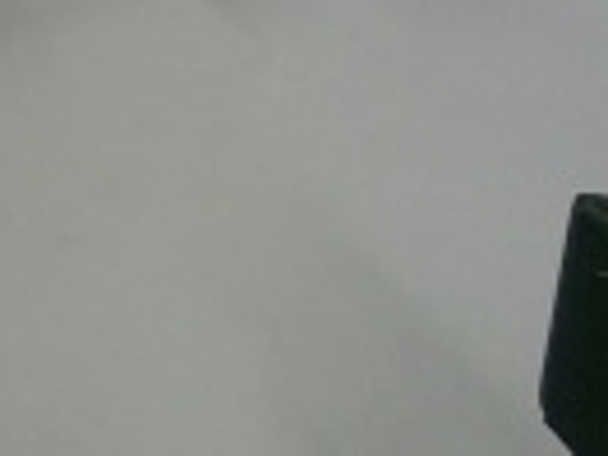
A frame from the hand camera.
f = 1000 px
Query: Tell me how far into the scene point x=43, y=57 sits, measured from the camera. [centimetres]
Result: It's 25.8 cm away.
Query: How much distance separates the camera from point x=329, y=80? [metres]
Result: About 0.232 m.
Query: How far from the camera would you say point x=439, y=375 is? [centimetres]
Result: Approximately 18.5 cm.
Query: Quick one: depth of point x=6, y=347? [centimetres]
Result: Roughly 20.6 cm from the viewpoint.
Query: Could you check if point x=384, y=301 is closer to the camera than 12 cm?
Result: Nope
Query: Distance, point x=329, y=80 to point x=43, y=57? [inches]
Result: I'd say 3.1 in.
